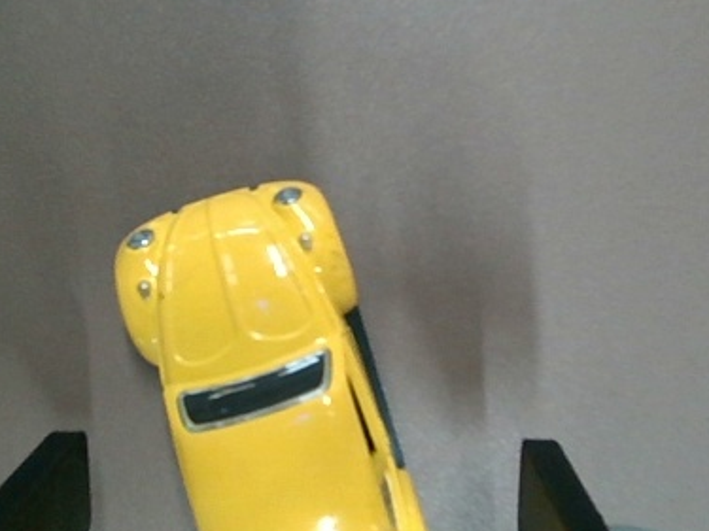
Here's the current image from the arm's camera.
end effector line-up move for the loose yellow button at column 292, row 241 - not visible
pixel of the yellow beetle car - column 273, row 411
